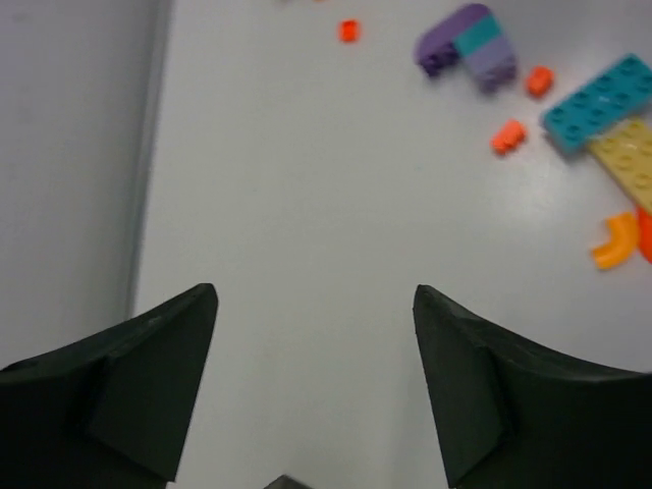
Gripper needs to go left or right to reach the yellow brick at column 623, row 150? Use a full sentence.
From the hand's current position, the yellow brick at column 623, row 150 is to the right.
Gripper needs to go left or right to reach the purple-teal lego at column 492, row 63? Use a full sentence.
From the hand's current position, the purple-teal lego at column 492, row 63 is to the right.
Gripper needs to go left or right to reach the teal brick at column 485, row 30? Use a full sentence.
From the hand's current position, the teal brick at column 485, row 30 is to the right.
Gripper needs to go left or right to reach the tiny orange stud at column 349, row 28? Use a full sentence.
From the hand's current position, the tiny orange stud at column 349, row 28 is to the right.
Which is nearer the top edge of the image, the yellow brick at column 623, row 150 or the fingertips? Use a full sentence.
The yellow brick at column 623, row 150 is nearer the top of the image than the fingertips.
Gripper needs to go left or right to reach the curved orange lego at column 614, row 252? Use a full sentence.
From the hand's current position, the curved orange lego at column 614, row 252 is to the right.
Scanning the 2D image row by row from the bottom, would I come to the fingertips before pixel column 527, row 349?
No.
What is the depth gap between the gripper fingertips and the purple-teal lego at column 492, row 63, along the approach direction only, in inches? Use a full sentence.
For the fingertips to be even with the purple-teal lego at column 492, row 63, the arm must advance 8.1 in.
